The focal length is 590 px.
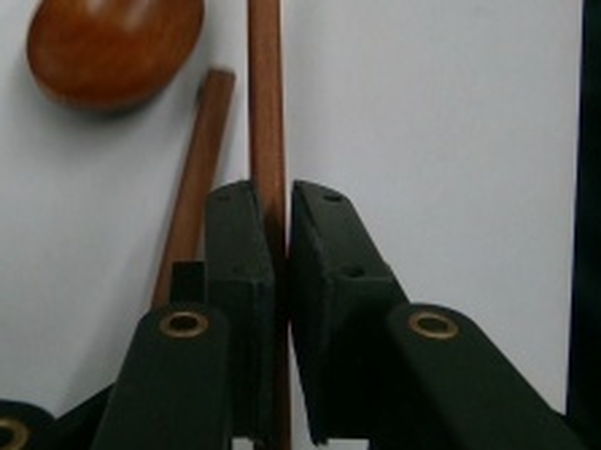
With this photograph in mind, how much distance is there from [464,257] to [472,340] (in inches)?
3.18

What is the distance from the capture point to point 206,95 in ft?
0.49

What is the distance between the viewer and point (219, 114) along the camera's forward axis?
5.86 inches

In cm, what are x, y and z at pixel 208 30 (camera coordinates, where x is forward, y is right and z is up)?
(16.1, -2.6, 5.5)

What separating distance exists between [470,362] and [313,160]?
9.1cm

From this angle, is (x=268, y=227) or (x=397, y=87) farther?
(x=397, y=87)

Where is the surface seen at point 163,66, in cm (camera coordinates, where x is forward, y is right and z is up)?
(13.8, -3.4, 3.9)

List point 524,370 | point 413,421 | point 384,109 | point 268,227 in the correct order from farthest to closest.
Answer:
point 384,109
point 524,370
point 268,227
point 413,421

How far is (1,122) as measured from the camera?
0.452 ft

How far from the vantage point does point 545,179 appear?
0.16 metres

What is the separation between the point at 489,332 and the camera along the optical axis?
0.14 m

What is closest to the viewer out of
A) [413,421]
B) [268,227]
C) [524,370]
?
[413,421]

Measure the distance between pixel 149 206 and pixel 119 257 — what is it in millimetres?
15

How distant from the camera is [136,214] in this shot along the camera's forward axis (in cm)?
13.6

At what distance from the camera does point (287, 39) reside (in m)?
0.17

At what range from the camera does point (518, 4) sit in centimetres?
18.9

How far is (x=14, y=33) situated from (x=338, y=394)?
0.430ft

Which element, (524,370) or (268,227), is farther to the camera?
(524,370)

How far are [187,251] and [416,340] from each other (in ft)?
0.24

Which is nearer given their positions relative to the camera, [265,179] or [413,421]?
[413,421]

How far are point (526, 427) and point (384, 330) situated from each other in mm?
19

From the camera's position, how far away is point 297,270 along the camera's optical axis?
91 millimetres

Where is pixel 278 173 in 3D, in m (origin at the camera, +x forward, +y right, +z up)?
(0.101, -0.004, 0.009)
